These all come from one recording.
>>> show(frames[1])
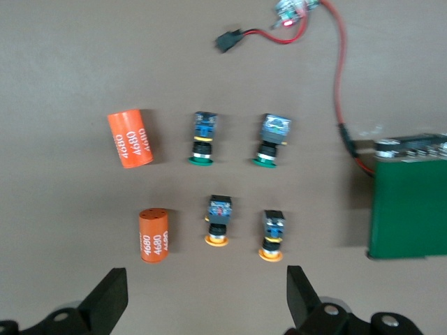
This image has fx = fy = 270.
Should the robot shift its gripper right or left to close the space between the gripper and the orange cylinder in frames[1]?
left
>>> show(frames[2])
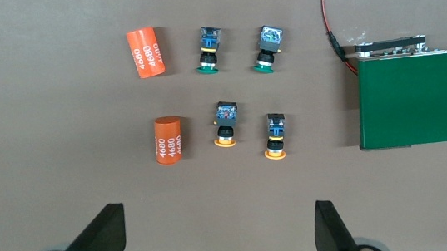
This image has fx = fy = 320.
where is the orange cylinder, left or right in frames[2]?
left
